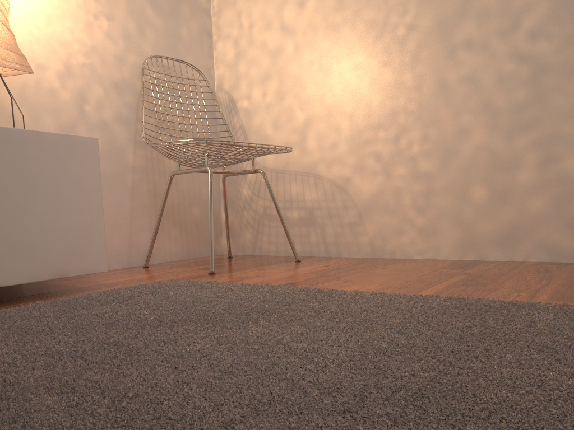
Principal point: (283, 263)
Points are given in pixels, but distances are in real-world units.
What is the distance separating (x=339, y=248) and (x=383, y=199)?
29 cm

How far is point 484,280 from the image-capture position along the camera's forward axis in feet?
4.47

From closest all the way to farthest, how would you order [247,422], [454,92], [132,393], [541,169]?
1. [247,422]
2. [132,393]
3. [541,169]
4. [454,92]

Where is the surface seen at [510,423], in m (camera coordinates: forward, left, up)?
(0.43, -0.20, -0.14)

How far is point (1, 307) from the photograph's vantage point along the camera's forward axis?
1.22m

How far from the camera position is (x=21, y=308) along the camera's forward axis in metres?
1.07

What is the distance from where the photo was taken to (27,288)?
154 centimetres

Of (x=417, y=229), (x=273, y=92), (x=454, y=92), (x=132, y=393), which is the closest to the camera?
(x=132, y=393)

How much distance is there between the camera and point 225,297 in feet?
3.70

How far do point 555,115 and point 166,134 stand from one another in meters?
1.46

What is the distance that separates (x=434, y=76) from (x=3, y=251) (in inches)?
62.3

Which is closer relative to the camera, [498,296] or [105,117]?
[498,296]

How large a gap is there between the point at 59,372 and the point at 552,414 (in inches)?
21.2

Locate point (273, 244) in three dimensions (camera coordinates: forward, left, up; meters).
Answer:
(2.39, 0.05, 0.09)

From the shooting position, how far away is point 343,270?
1701mm

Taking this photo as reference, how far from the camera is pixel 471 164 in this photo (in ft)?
6.04

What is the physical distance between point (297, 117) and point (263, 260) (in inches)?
26.2

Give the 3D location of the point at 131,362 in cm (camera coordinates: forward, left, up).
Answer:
(64, 20, -13)

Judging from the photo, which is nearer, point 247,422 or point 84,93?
point 247,422

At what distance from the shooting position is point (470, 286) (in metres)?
1.28

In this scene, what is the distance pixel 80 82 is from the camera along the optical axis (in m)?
1.87

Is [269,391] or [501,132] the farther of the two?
[501,132]

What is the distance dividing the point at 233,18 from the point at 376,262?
140cm
